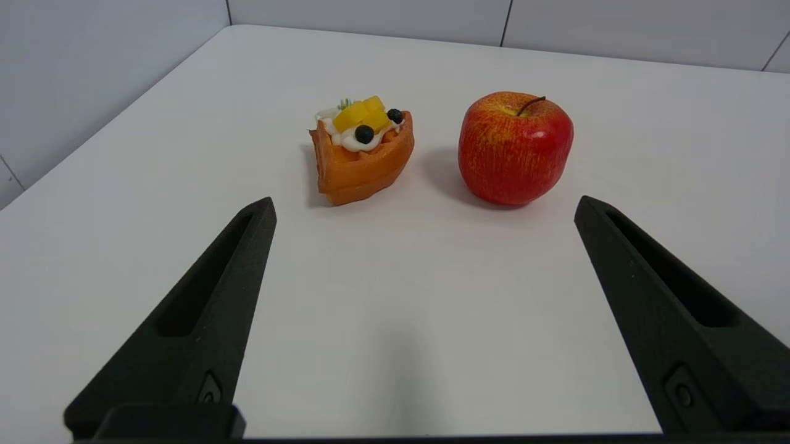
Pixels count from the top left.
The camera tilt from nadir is 49 deg.
